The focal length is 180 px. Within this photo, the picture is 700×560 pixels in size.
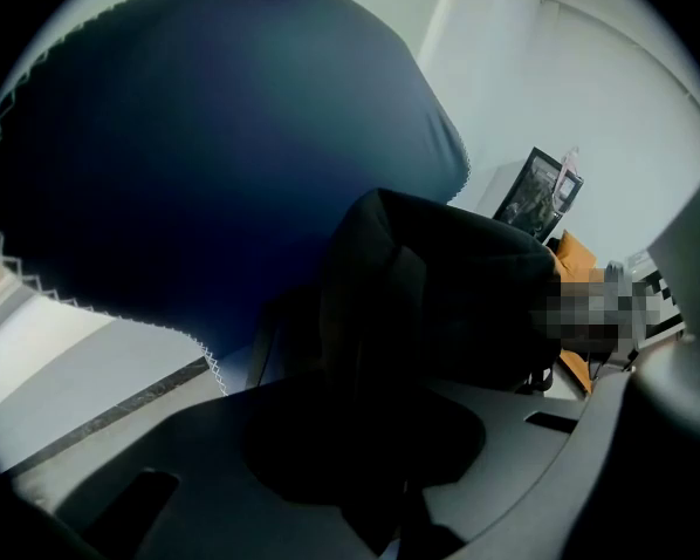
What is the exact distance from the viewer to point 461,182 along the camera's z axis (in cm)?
26.1

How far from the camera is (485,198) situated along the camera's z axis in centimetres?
111.7

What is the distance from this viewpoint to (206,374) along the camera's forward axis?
0.425 metres

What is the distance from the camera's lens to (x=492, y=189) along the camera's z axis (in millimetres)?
1056

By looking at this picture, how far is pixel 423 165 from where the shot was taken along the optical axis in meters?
0.216

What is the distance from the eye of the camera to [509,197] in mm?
806

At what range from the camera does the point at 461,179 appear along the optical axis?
258 millimetres

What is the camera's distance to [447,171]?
24.0 cm

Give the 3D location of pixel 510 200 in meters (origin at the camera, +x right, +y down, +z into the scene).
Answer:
(0.998, -0.502, 0.811)

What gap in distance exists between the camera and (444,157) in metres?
0.223
